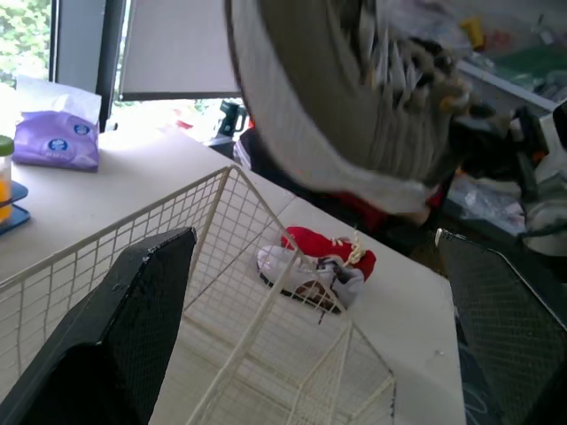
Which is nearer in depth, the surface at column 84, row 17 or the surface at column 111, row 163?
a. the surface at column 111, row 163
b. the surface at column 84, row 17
a
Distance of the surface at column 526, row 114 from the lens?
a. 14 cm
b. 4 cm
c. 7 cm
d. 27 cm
d
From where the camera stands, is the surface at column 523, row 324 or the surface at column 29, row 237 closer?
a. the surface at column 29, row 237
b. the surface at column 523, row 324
b
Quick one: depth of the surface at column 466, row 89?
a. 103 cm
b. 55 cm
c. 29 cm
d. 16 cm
c
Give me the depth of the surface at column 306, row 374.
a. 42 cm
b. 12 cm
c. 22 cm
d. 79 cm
a
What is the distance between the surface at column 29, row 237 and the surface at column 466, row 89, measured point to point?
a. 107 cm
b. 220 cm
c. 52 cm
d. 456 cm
c
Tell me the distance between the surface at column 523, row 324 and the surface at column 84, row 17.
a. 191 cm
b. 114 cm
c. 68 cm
b
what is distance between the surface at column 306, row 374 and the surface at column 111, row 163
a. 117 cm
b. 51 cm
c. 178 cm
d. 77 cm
b
